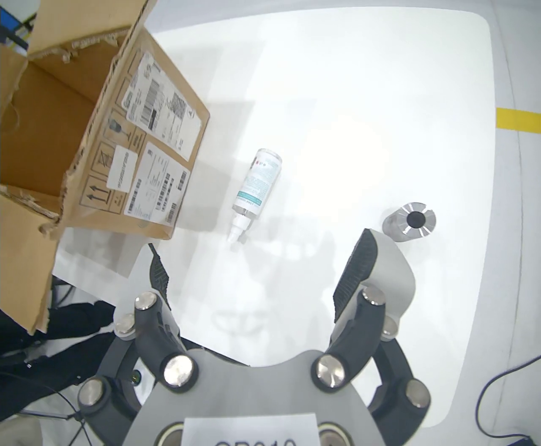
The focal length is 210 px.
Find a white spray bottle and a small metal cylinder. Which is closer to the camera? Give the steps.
White spray bottle: at (255, 185), depth ≈ 27.8 cm
Small metal cylinder: at (409, 221), depth ≈ 21.0 cm
Compare the depths: 21.0 < 27.8
Answer: small metal cylinder
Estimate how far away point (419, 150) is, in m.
0.26
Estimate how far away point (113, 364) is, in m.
0.07
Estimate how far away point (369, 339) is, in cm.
6.3
